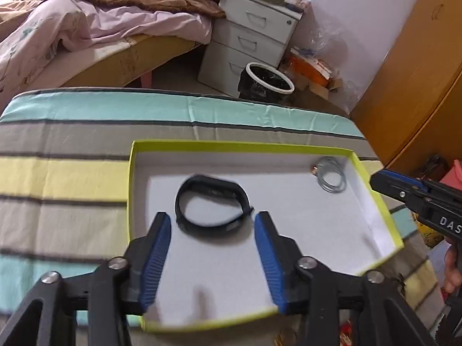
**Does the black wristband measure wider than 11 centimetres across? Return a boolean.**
false

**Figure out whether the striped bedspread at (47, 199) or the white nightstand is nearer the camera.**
the striped bedspread

